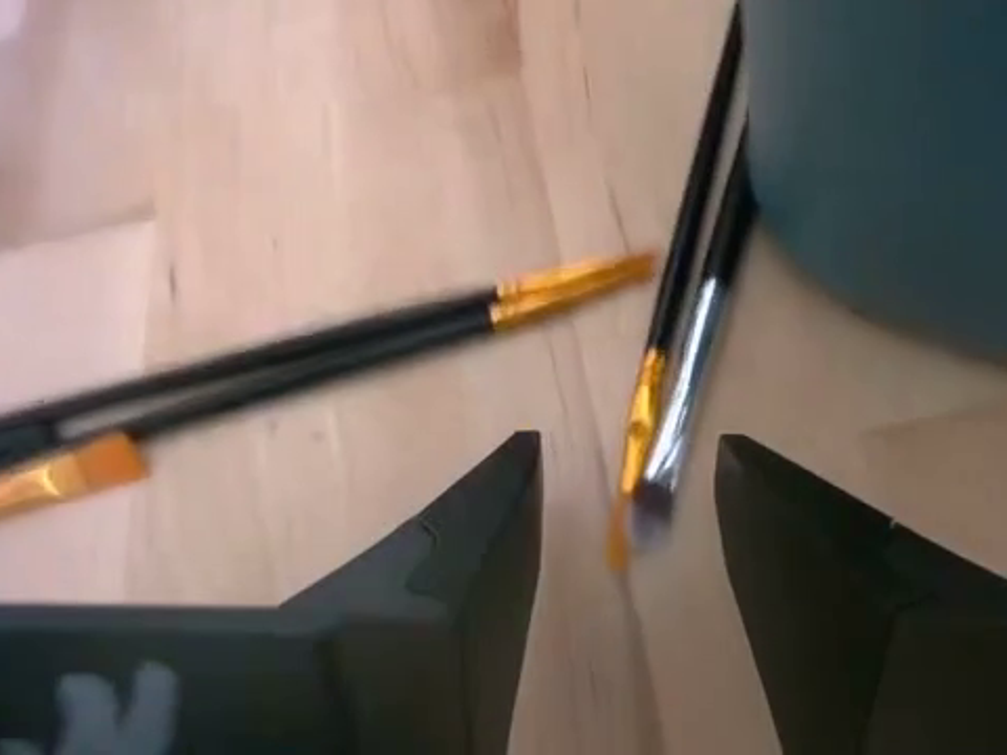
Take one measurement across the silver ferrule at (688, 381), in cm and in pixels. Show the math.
Physical size: about 4.2 cm
Endpoints: (657, 485), (719, 283)
Apparent size = sqrt((719 - 657)^2 + (485 - 283)^2) = 211 px
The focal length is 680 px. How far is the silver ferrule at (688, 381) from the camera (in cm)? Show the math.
Depth = focal length * physical size / apparent size = 680 * 4.2 / 211 = 13.5 cm
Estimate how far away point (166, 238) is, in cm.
15.9
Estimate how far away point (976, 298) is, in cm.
10.6
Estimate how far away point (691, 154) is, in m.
0.153
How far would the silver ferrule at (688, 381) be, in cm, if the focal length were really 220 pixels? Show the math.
Depth = focal length * physical size / apparent size = 220 * 4.2 / 211 = 4.4 cm
